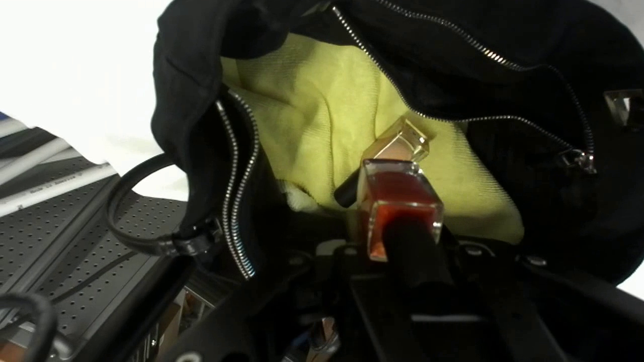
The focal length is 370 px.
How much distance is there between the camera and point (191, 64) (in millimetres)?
141

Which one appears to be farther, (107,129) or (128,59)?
(107,129)

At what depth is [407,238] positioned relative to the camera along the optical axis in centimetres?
12.5

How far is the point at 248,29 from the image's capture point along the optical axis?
15.9 cm

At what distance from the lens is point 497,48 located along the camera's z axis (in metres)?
0.191

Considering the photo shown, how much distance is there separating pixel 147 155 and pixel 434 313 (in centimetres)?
36.0

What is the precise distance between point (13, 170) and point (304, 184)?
0.925 m

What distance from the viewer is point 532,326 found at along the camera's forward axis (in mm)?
84

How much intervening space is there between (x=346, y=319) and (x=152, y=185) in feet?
1.105

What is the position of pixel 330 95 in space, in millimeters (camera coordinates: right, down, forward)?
(5, -64, 271)

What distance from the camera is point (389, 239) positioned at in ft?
0.425

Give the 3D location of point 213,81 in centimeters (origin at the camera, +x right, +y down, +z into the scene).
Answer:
(-4.1, -3.8, 13.8)

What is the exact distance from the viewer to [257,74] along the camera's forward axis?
263 mm

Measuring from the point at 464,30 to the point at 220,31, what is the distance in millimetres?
125

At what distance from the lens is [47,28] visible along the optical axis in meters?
0.338

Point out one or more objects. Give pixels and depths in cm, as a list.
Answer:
- red nail polish bottle (400, 196): 14.1 cm

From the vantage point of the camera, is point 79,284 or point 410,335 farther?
point 79,284

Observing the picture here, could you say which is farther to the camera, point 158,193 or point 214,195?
point 158,193
